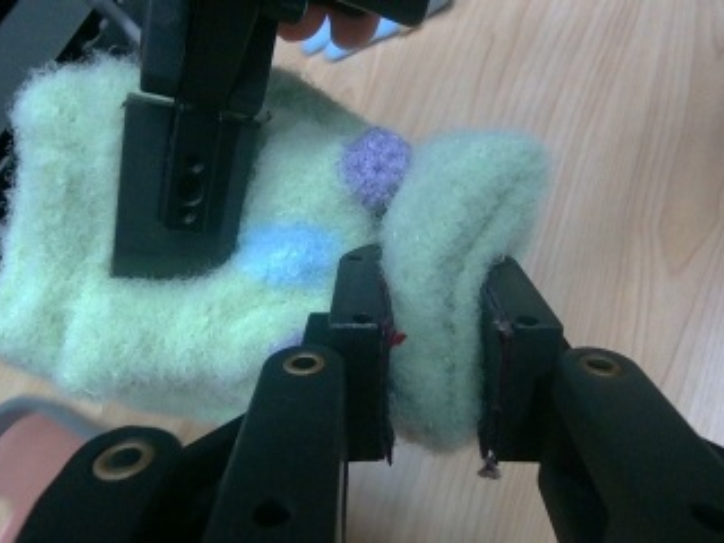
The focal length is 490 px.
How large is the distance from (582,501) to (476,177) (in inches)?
2.17

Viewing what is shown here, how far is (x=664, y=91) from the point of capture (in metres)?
0.25

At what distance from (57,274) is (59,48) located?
67.16 inches

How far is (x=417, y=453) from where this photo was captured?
0.23 m

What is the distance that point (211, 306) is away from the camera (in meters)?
0.10

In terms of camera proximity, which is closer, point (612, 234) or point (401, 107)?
point (612, 234)

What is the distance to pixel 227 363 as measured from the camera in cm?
9.9

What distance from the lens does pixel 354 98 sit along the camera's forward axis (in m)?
0.35

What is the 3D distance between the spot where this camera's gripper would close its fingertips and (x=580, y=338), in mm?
137

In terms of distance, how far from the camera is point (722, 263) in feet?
0.68

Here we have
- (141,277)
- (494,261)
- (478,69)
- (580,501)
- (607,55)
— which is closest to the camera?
(580,501)

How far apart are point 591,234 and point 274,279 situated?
0.19 m

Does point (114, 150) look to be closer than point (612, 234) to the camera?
Yes

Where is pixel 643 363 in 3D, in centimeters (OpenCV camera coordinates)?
(11.9, 3.9, 20.3)

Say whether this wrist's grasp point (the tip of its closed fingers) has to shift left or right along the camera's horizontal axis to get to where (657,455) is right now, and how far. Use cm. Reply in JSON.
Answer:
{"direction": "right", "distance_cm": 1.9}

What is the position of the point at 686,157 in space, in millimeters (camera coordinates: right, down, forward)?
(158, -56, 232)

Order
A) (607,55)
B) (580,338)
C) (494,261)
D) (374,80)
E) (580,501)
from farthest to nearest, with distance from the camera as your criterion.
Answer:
(374,80), (607,55), (580,338), (494,261), (580,501)

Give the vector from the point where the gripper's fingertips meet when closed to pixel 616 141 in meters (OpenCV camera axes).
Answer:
(0.119, -0.075, 0.137)

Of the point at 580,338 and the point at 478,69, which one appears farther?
the point at 478,69

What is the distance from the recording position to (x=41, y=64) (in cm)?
144.6

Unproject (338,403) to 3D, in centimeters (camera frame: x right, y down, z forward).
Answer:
(-0.3, 1.7, 6.1)

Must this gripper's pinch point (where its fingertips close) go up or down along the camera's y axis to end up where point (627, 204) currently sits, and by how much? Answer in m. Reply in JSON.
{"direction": "up", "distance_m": 0.040}

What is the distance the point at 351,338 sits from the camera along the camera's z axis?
74mm

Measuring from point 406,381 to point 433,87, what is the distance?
273mm

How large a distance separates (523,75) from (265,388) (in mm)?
288

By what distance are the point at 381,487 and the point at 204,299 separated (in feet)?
0.54

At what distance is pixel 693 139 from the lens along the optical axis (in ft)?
0.77
